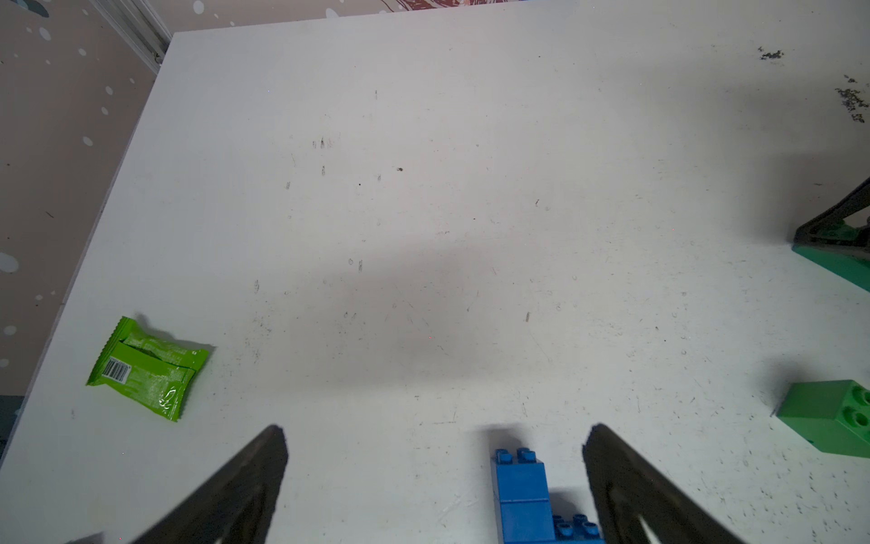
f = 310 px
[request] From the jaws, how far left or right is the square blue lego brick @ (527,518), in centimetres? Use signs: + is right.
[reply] 6
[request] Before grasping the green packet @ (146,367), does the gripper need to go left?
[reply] yes
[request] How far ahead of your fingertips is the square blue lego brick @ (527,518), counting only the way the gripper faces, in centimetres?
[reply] 4
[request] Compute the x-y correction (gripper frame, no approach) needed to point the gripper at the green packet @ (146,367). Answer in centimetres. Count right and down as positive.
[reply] (-23, 9)
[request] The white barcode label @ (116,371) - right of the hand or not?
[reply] no
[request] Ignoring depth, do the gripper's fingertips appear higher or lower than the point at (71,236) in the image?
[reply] lower
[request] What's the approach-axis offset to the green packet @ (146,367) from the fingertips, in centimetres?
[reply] 12
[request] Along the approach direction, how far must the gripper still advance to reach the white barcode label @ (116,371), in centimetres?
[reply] 12
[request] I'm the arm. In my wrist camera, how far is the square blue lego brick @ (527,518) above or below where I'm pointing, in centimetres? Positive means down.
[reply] 13
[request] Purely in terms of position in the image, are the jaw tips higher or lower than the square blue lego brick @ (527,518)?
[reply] higher
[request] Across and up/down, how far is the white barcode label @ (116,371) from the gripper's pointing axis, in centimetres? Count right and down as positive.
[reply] (-26, 10)
